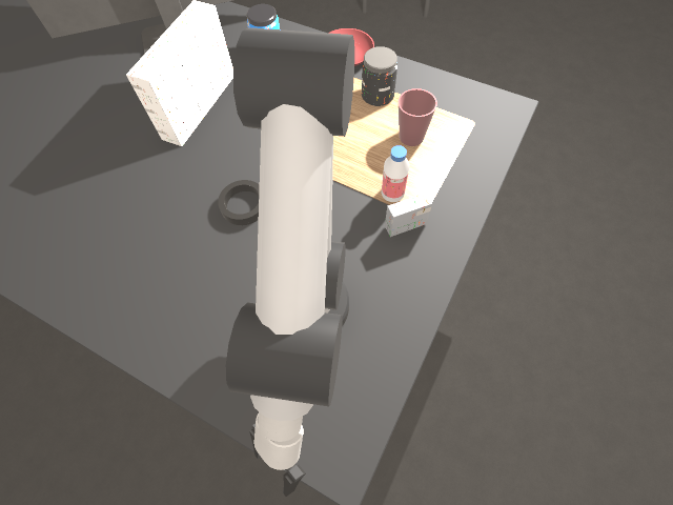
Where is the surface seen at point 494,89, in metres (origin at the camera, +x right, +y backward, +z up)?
(0.397, -1.090, 0.407)

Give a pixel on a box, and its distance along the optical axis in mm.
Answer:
(407, 215), 845 mm

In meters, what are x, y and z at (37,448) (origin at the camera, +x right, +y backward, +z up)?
(-1.095, -1.592, -0.718)

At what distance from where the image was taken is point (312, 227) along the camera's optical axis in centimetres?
47.9

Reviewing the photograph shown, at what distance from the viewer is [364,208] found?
0.936 metres

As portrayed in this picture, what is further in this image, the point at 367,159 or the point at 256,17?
the point at 256,17

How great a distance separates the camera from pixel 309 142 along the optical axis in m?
0.468

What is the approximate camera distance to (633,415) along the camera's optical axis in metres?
1.584

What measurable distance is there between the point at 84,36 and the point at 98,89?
0.783 feet

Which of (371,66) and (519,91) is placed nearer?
(371,66)

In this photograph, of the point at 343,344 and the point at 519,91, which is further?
the point at 519,91

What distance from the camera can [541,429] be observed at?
157.0cm

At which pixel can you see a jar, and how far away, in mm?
(379, 76), 987 mm

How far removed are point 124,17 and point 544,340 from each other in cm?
177.0

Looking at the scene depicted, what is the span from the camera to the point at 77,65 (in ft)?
3.873

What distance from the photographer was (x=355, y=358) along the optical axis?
0.787 metres

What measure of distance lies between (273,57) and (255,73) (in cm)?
2.5

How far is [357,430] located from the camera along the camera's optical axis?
0.730 m

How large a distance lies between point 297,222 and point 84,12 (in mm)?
1005
